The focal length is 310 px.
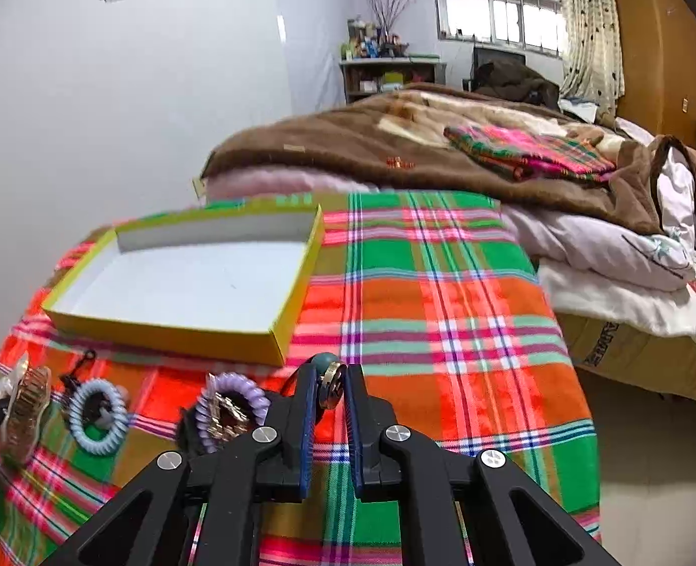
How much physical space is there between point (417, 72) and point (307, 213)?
2.239m

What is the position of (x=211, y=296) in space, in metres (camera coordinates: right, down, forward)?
(-0.111, 0.010, 0.236)

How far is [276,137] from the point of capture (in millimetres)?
528

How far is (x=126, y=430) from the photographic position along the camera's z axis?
140mm

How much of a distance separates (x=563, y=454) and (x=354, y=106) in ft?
2.714

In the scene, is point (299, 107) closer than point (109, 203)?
No

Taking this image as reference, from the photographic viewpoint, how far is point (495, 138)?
622 mm

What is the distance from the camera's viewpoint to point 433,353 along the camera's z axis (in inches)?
7.11

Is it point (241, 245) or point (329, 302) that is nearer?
point (329, 302)

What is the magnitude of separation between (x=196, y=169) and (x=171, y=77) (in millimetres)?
422

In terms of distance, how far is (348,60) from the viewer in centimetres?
185.8

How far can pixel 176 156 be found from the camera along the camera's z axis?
3.308 ft

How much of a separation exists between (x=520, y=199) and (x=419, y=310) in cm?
33.0

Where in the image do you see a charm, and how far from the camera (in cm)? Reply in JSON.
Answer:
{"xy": [332, 386], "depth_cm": 12.0}

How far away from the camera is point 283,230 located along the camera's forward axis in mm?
287

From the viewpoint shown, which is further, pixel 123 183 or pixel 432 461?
pixel 123 183

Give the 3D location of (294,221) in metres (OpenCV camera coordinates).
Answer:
(-0.049, -0.058, 0.281)

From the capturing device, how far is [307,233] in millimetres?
282
